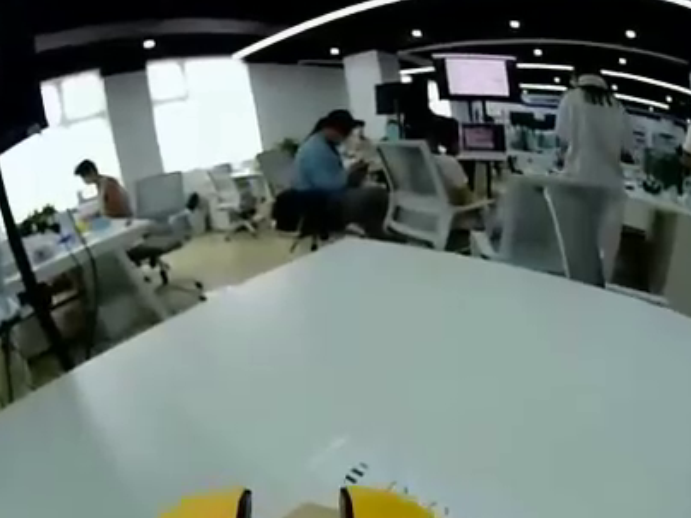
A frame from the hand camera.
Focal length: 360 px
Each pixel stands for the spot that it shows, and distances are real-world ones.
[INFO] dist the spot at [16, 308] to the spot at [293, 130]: 5.802 m
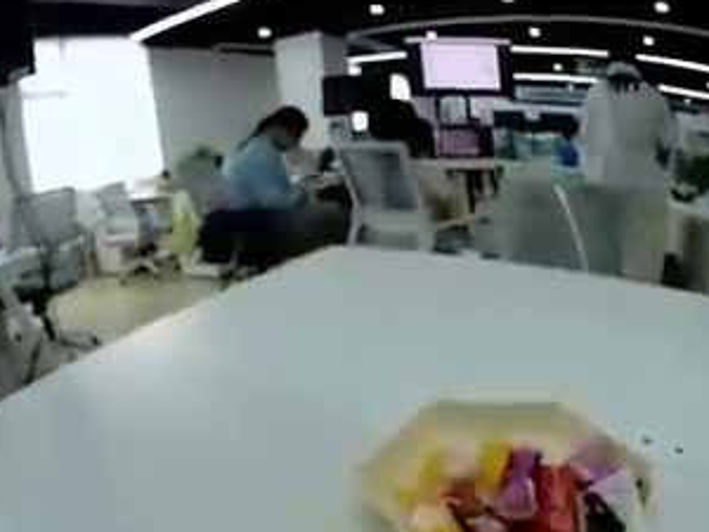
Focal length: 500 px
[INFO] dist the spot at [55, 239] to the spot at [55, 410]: 2.410 m
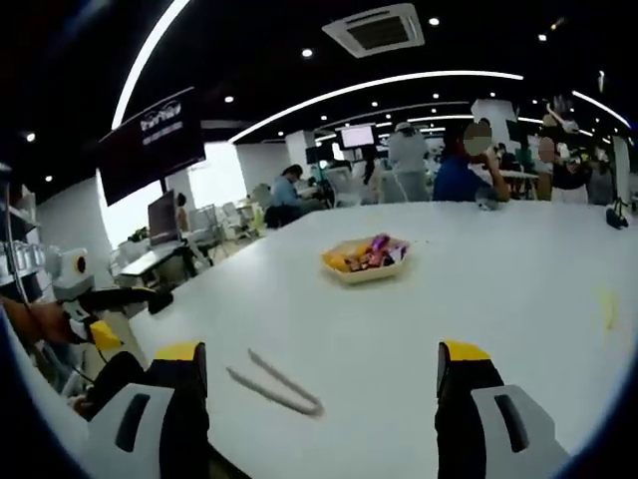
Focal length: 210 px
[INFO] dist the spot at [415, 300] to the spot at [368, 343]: 0.119 m
